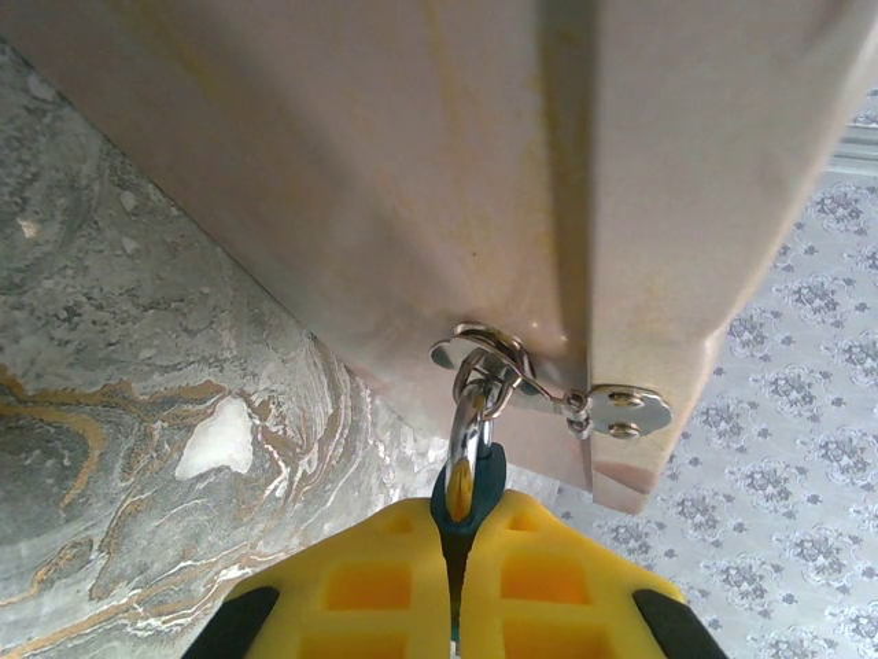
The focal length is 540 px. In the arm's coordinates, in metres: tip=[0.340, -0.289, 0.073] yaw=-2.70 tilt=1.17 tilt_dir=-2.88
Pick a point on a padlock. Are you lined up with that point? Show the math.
Padlock: at (468, 467)
Where the gripper would land if lowered straight down: (213, 439)
Error right in the image ≈ 0.005 m
Error up in the image ≈ 0.012 m (measured parallel to the ground, though from here the point appears below the landing spot)
Image right, in the arm's axes = (cos(yaw), sin(yaw)) = (cos(-2.70), sin(-2.70)) = (-0.904, -0.427)
Image up, in the arm's axes = (-sin(yaw), cos(yaw)) = (0.427, -0.904)
Move = error right × image right + error up × image up = 0.005 × (-0.904, -0.427) + 0.012 × (0.427, -0.904) = (0.001, -0.013) m
Target = tip + move = (0.340, -0.289) + (0.001, -0.013) = (0.341, -0.302) m
Distance to move = √(0.001² + (-0.013)²) = 0.013 m
Lined up (within 0.02 m)? 0.013 < 0.02, so yes
